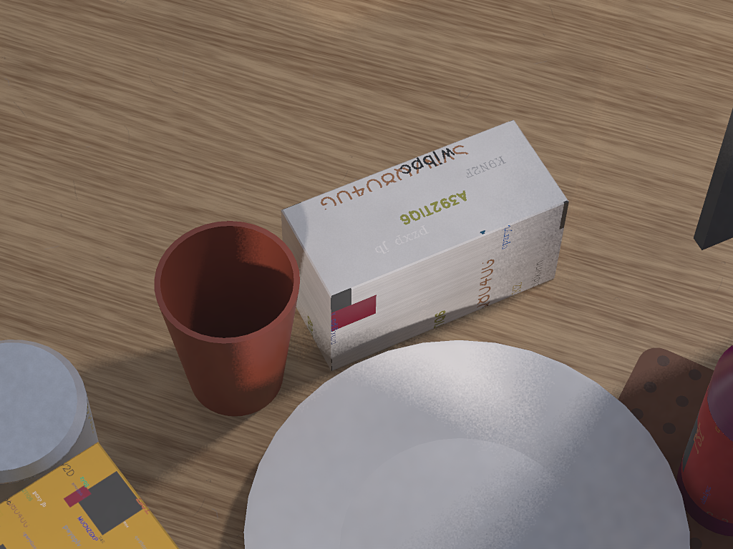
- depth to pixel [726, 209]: 83.1 centimetres.
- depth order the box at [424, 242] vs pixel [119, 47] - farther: Pixel [119, 47].
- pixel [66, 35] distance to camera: 105.6 centimetres.
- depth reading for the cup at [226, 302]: 91.6 centimetres.
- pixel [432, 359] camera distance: 91.1 centimetres.
